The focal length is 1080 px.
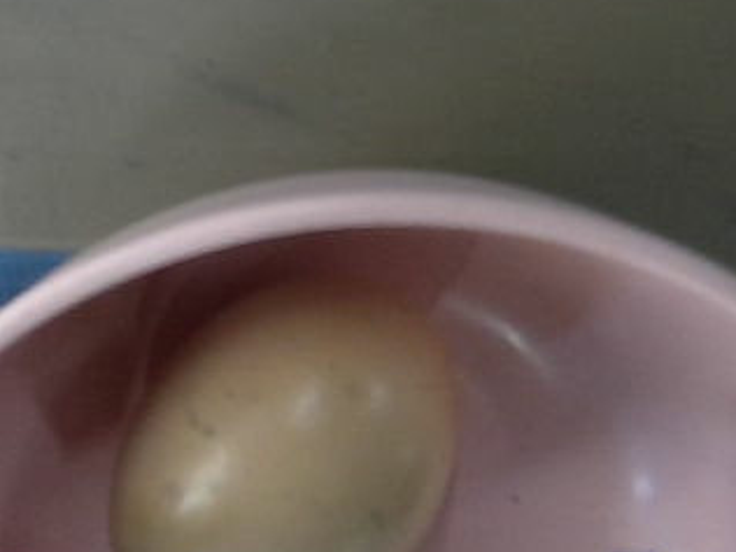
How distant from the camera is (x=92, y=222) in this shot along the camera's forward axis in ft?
0.52

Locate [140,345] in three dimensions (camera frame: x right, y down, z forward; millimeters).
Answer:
(-33, 10, 155)

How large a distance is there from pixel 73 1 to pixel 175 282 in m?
0.04

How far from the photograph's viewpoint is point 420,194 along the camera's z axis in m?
0.11

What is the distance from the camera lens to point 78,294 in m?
0.10

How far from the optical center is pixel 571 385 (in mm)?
164

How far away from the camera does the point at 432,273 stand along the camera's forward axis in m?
0.16

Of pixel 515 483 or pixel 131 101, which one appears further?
pixel 515 483

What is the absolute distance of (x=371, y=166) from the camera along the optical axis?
16.0cm

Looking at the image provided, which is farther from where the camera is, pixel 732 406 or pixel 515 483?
pixel 515 483

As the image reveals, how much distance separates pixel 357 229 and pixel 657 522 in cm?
6.3

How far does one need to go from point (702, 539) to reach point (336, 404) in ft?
0.19

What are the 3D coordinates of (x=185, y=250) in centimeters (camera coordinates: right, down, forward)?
(-1.8, -0.2, 10.4)

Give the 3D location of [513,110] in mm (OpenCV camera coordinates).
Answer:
(21, -24, 159)

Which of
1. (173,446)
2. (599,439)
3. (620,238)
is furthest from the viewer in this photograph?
(599,439)

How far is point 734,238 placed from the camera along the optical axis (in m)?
0.17

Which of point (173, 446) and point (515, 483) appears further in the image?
point (515, 483)

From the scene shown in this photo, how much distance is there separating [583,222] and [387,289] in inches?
1.77

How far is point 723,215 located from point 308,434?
73 mm

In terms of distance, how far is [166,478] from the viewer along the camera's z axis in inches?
5.63

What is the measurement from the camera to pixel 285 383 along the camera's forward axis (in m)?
0.14

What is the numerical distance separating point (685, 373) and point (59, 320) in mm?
82

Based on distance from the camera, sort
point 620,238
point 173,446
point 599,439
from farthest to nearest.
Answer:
1. point 599,439
2. point 173,446
3. point 620,238
